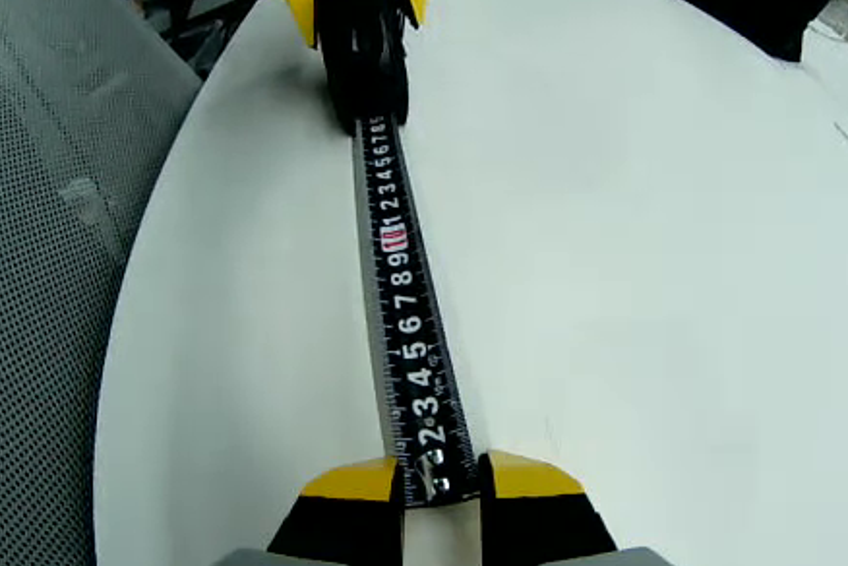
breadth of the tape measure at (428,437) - 2.5 cm
